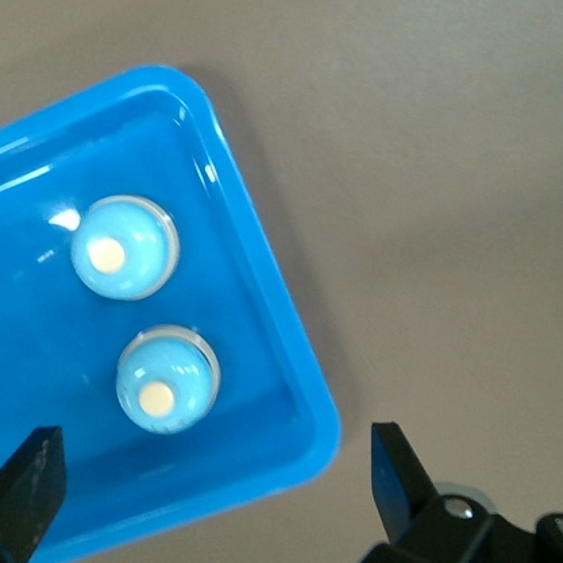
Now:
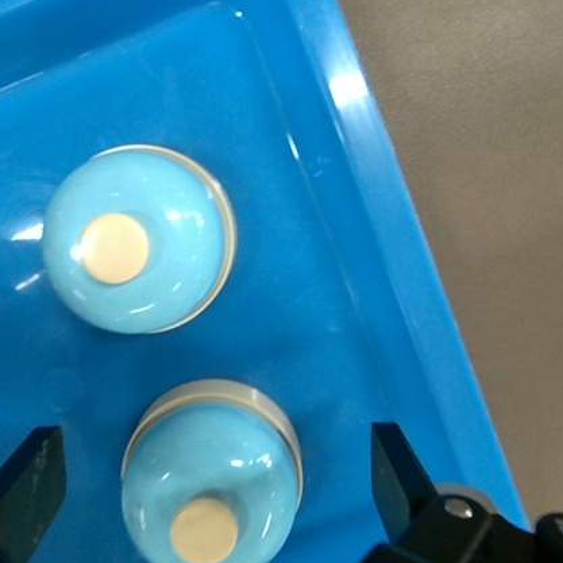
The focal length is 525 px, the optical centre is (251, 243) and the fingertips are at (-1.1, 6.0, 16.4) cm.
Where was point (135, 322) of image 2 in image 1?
[122, 292]
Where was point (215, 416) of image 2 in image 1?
[165, 344]
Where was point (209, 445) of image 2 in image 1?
[160, 357]
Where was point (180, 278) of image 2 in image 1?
[143, 269]
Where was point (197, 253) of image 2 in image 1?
[152, 255]
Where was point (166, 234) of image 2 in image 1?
[134, 247]
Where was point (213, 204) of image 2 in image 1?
[161, 228]
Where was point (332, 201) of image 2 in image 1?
[228, 224]
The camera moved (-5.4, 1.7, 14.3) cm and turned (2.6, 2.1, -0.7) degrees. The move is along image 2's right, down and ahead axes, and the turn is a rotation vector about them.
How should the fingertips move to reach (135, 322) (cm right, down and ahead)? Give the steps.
In image 1: (122, 292)
Lens distortion: small, but the parallax is too slight for a reliable depth
Depth ~ 16.0 cm
Right of the camera = (x - centre x) * depth / focal length = (135 - 251) * 16.0 / 525 = -3.5 cm
Down from the camera = (y - centre y) * depth / focal length = (322 - 243) * 16.0 / 525 = 2.4 cm
From the fingertips = (right, down, depth) - fingertips = (-3.5, 2.4, 16.0) - (-1.1, 6.0, 16.4) = (-2.4, -3.6, -0.4) cm
Is that point where the fingertips would close? no
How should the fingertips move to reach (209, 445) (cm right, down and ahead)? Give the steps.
In image 1: (160, 357)
Lens distortion: small
With the camera's turn undone = (160, 357) rotated by (-2.6, -2.1, 0.7) degrees = (137, 382)
Shift in x = 137 - 209 = -72 px
Pixels from centre = 137 - 251 = -114 px
Depth = (focal length * move right - pixels from centre * move ahead) / shift = (525 * (-5.4) - (-114) * 14.3) / (-72) = (-2835 - (-1630.2)) / (-72) = -1204.8 / (-72) = 16.7 cm
Right of the camera = (x - centre x) * depth / focal length = (209 - 251) * 16.7 / 525 = -1.3 cm
Down from the camera = (y - centre y) * depth / focal length = (445 - 243) * 16.7 / 525 = 6.4 cm
From the fingertips = (right, down, depth) - fingertips = (-1.3, 6.4, 16.7) - (-1.1, 6.0, 16.4) = (-0.2, 0.4, 0.3) cm
Is that point where the fingertips would close? yes
